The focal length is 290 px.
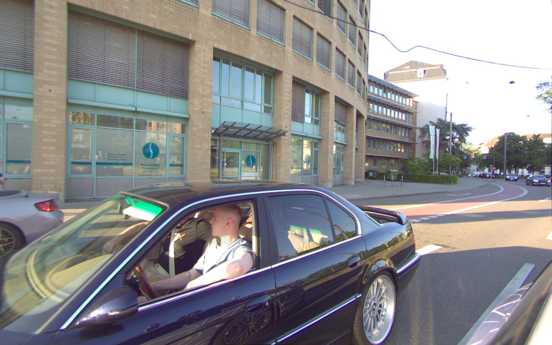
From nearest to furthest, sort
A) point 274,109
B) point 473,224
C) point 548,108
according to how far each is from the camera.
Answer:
1. point 473,224
2. point 274,109
3. point 548,108

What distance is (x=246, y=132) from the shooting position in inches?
598

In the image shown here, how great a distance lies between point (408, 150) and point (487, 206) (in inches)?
1896

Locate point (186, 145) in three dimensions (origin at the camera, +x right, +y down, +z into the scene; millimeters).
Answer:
(-4029, -1051, 13389)

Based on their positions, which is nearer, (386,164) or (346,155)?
(346,155)

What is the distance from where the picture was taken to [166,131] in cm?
1276

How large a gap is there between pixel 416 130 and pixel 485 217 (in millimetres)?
57375

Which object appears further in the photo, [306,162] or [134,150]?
[306,162]

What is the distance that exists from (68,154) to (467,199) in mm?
19931

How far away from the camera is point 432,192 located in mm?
22364

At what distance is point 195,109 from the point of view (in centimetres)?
1284

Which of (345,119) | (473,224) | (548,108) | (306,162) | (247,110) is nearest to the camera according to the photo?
(473,224)

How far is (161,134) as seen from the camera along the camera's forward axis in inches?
500

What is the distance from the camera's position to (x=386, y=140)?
170ft

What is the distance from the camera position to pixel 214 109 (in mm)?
14259

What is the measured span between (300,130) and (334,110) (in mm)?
3903

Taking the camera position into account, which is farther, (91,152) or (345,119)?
(345,119)

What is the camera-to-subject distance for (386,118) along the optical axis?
49374 mm

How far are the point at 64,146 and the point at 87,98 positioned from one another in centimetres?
211

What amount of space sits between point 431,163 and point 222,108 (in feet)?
128

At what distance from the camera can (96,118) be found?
36.7 ft

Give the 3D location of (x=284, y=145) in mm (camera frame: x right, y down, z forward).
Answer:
(700, -1363, 16717)

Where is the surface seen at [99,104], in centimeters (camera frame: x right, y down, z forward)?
(-663, -241, 1098)
